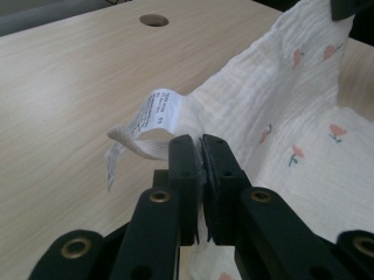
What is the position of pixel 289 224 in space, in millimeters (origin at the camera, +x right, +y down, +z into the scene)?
(24, 20, 62)

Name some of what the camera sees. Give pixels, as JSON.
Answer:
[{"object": "cloth", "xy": [279, 111]}, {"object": "white care label", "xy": [158, 113]}]

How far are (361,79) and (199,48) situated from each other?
238mm

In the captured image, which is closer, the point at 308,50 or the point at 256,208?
the point at 256,208

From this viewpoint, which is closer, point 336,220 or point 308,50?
point 336,220

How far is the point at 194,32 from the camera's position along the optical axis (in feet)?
1.346

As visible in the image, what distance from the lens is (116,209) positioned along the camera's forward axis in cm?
19.1

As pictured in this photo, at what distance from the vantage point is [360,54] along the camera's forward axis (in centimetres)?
43.6

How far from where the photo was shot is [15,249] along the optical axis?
161mm

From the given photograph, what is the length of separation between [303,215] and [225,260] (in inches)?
3.13

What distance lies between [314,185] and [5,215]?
0.254m

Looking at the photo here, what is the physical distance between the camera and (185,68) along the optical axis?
1.101 feet

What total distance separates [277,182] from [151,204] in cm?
18.9

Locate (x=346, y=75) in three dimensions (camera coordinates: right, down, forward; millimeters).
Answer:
(231, -95, 381)

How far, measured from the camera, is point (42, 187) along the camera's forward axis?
0.634 feet

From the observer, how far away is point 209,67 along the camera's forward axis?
34.5cm

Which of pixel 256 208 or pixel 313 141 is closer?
pixel 256 208

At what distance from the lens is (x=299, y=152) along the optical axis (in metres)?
0.259
